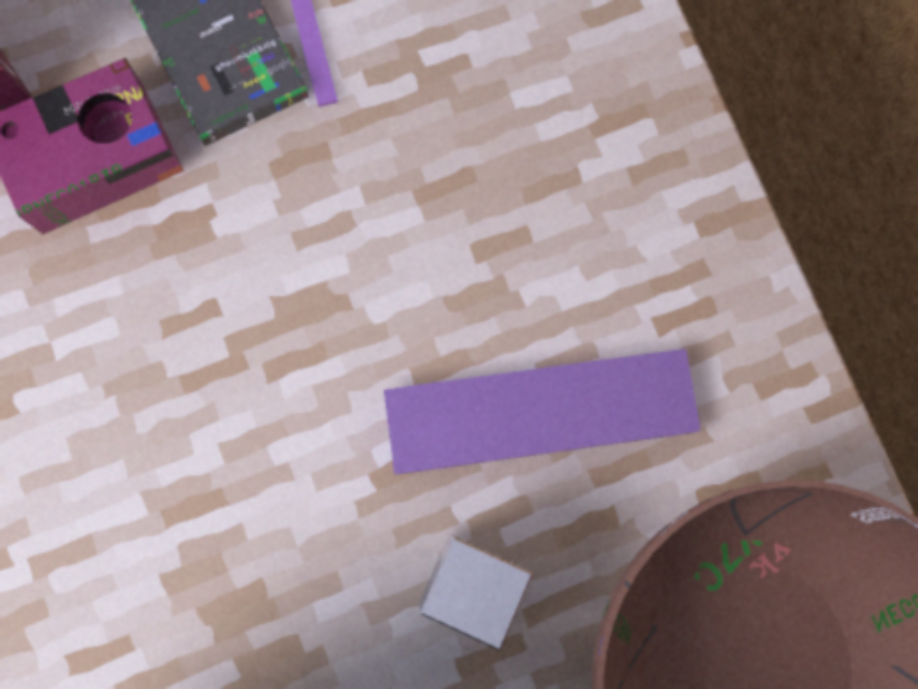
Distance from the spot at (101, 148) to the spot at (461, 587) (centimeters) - 23.0 centimeters
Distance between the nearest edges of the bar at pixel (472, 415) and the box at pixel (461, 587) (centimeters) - 2.7 centimeters
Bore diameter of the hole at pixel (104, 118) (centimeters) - 2.2 centimeters
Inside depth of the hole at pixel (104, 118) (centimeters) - 1.9 centimeters
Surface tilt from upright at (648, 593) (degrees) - 38°
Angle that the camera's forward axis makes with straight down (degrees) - 10°
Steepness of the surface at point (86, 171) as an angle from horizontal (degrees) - 1°
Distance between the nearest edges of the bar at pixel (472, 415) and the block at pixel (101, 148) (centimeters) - 13.2 centimeters
